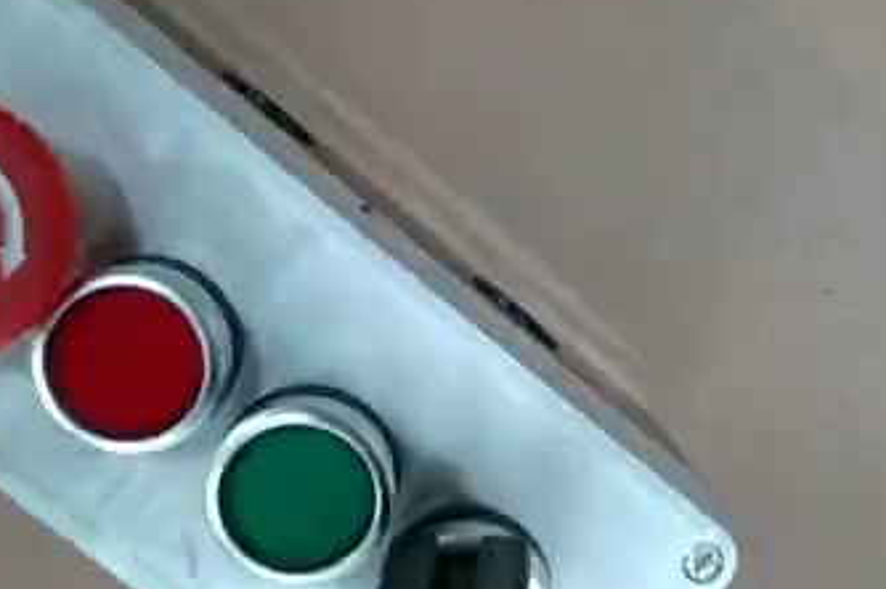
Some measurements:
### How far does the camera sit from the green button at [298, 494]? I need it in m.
around 0.157 meters

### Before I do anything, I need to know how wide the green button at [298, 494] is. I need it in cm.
around 2.3 centimeters

